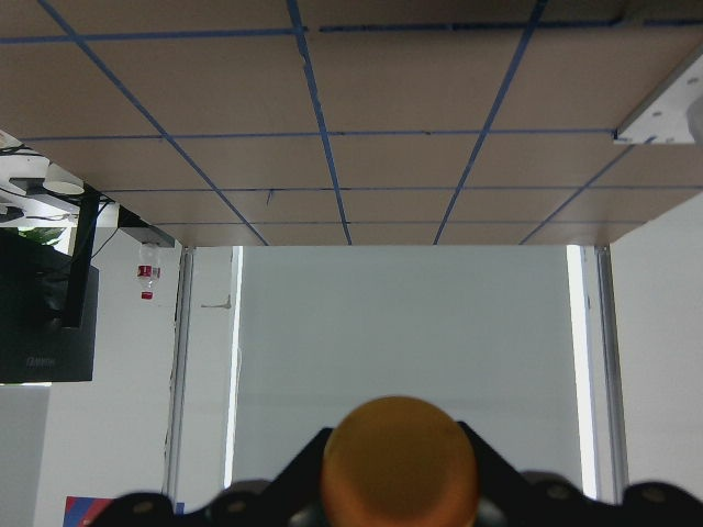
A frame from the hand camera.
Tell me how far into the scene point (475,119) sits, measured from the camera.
Point (475,119) lies at roughly 71.8 centimeters from the camera.

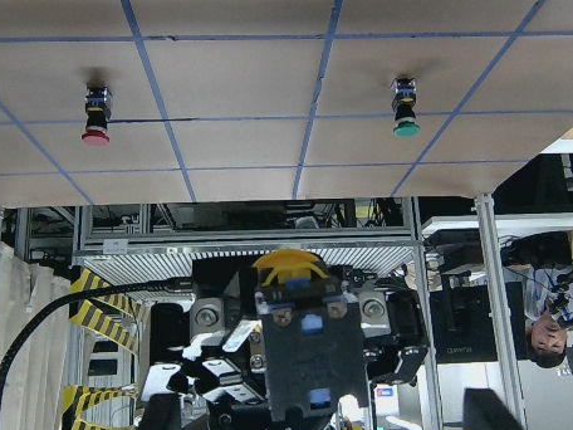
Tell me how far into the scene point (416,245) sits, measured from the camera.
Point (416,245) lies at roughly 200.8 centimeters from the camera.

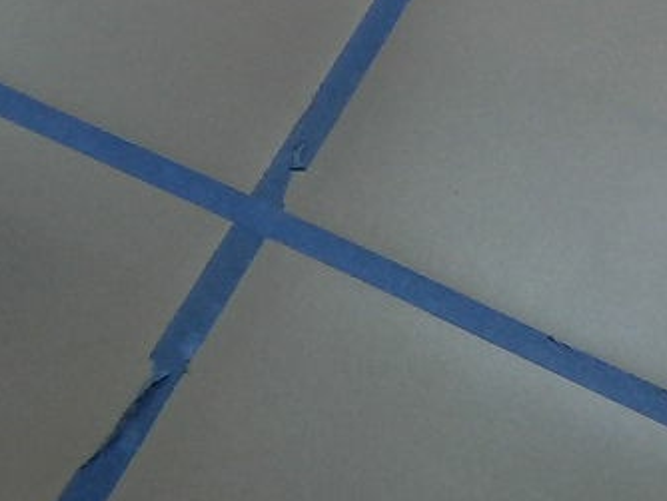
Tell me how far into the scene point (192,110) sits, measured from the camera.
Point (192,110) lies at roughly 27.3 centimeters from the camera.

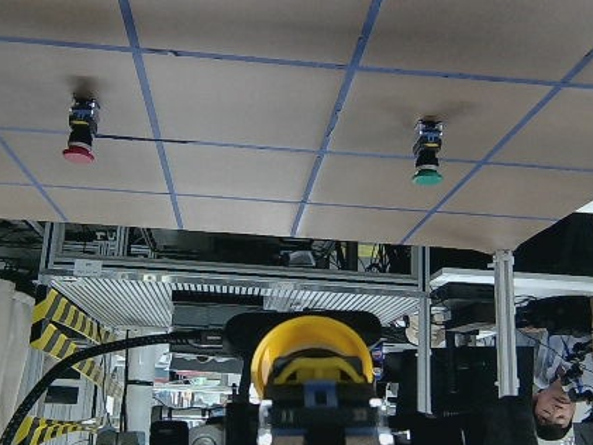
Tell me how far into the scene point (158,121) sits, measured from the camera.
Point (158,121) lies at roughly 89.6 centimeters from the camera.

